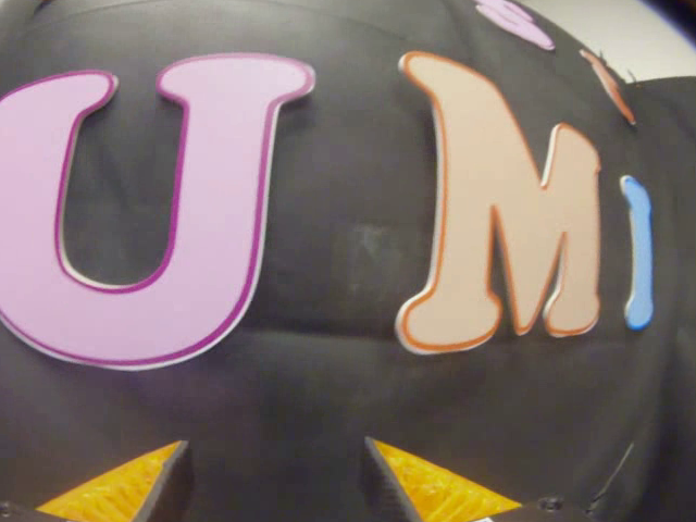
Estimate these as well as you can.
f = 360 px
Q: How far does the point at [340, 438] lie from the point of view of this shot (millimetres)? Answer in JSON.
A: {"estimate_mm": 260}
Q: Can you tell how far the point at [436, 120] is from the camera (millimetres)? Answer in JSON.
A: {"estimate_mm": 285}
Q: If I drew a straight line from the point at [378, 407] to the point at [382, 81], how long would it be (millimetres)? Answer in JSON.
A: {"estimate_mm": 330}
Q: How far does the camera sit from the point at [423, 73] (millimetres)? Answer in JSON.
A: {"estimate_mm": 283}
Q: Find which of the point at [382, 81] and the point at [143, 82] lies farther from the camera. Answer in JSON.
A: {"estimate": "point at [382, 81]"}
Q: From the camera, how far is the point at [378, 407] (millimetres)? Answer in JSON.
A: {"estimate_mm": 271}
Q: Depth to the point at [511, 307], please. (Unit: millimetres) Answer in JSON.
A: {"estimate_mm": 311}
